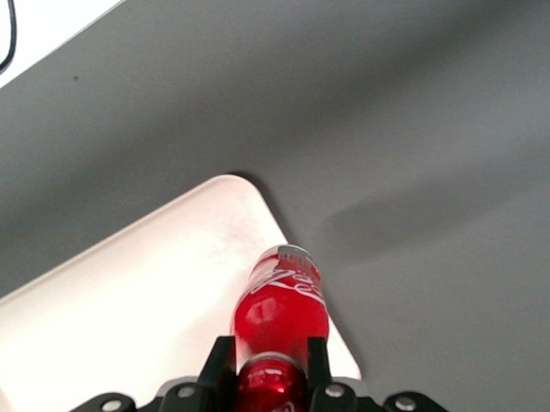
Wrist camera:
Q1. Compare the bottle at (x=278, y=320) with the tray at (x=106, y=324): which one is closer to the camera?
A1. The bottle.

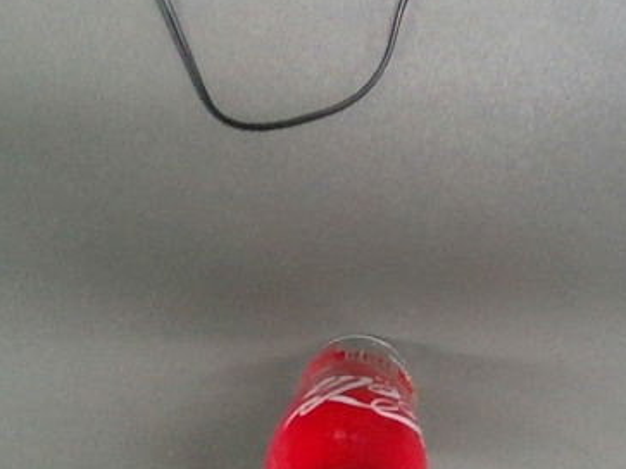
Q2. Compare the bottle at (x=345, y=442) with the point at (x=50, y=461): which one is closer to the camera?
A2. The bottle at (x=345, y=442).

